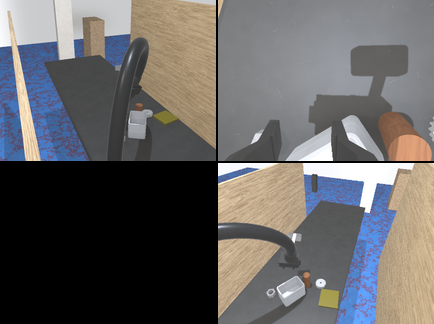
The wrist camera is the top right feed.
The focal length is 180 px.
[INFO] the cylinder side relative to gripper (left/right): Right.
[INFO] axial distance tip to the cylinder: 0.013 m.
